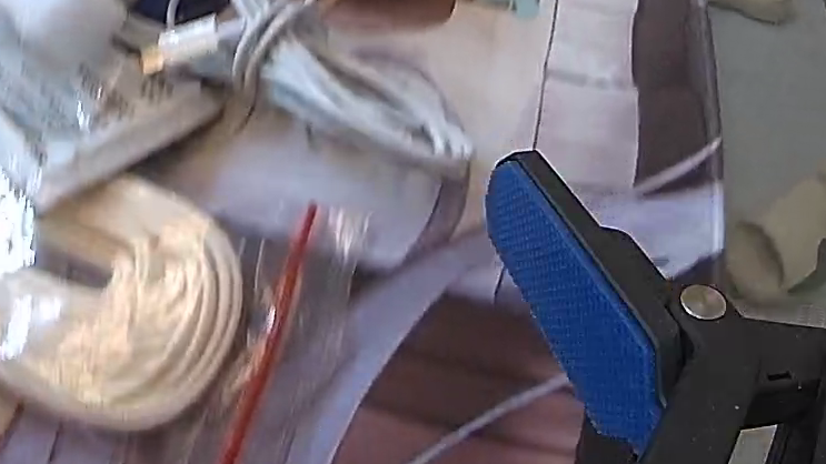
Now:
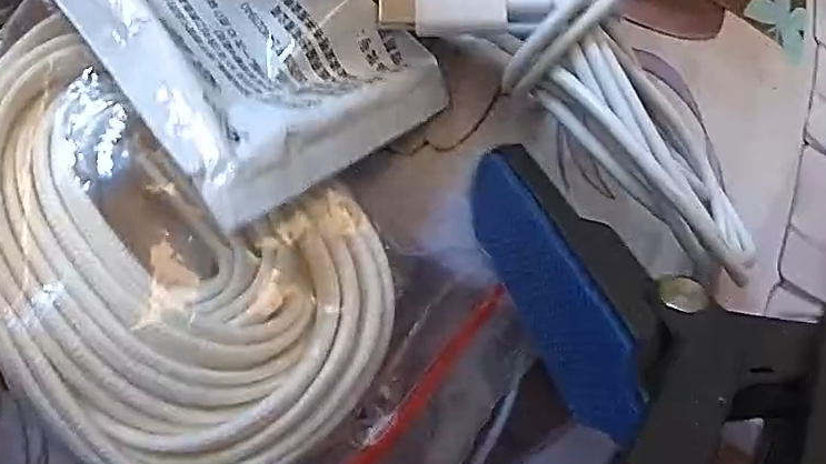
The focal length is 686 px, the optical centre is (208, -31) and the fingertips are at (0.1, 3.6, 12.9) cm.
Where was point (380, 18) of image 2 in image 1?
[146, 70]
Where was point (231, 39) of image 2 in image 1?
[56, 109]
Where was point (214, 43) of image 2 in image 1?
[44, 115]
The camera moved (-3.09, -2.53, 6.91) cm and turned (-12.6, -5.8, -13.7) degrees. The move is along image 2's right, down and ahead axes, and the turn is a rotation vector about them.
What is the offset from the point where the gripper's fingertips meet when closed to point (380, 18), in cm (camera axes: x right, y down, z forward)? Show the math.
Match in image 1: (146, 70)
Lens distortion: small
With the camera's turn undone = (146, 70) rotated by (12.6, 5.8, 13.7) degrees = (211, -90)
Parallax in x = 211 − 380 = -169 px
Pixels from centre = 211 − 208 = 3 px
Depth = (focal length × move right − pixels from centre × move ahead) ÷ parallax = (686 × (-3.09) − 3 × 6.91) ÷ (-169) = (-2119.74 − 20.73) ÷ (-169) = -2140.47 ÷ (-169) = 12.7 cm
Right of the camera = (x − centre x) × depth ÷ focal length = (380 − 208) × 12.7 ÷ 686 = 3.2 cm
Down from the camera = (y − centre y) × depth ÷ focal length = (18 − (-31)) × 12.7 ÷ 686 = 0.9 cm
Offset = (right, down, depth) − fingertips = (3.2, 0.9, 12.7) − (0.1, 3.6, 12.9) = (3.1, -2.7, -0.2) cm
Between the fingers? no
